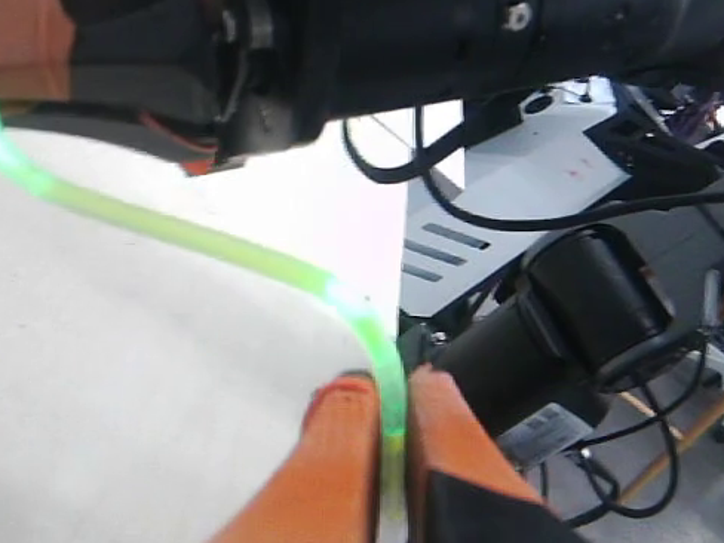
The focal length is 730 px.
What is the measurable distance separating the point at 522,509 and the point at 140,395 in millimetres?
306

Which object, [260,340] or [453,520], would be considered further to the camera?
[260,340]

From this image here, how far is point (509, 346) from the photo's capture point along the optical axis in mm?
436

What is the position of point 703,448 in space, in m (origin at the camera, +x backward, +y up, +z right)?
(-2.449, -0.583, 1.130)

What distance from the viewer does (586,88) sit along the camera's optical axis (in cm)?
130.7

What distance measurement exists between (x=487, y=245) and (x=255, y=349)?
100.6 centimetres

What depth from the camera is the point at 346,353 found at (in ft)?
1.576

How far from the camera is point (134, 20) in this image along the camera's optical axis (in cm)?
13.4

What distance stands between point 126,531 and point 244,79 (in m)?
0.233

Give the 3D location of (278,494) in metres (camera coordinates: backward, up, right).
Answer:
(-0.081, -0.024, -0.009)

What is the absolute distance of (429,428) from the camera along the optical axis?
0.309 feet

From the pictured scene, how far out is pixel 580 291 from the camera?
409 mm

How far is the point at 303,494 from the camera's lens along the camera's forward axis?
0.080 m

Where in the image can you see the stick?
(208, 238)

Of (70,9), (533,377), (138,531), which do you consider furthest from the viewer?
(533,377)

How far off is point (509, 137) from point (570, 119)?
0.113 metres

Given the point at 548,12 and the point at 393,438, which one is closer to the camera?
the point at 393,438

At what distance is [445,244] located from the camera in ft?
4.554
